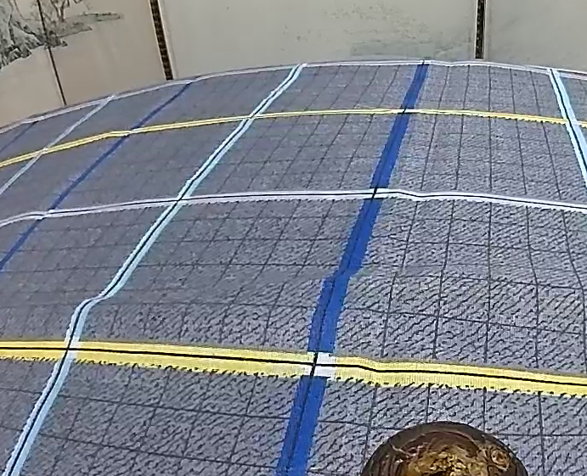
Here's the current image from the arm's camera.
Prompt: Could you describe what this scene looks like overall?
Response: A grey checked fabric with yellow, white, light blue and dark blue stripes covers a broad surface. Behind it are pale panels with dark vertical edges, and the one on the left has a faint picture on it. A round, dark-rimmed object with a mottled brown and gold look pokes in at the bottom edge.

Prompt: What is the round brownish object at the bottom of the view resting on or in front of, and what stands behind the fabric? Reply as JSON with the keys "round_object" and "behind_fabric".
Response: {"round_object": "in front of the grey checked fabric", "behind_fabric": "pale panels with dark vertical edges"}

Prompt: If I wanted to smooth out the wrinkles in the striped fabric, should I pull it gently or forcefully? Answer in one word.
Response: Gently

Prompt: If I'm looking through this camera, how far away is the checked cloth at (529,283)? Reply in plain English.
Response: 17.2 centimetres, roughly.

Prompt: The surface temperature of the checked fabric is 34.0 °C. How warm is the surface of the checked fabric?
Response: 34.0 °C

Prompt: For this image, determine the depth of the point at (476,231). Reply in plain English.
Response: I'd say 20.4 centimetres.

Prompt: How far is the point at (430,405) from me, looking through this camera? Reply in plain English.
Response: I'd estimate 13.8 centimetres.

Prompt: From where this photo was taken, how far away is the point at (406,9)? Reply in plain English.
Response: Close to 69.5 centimetres.

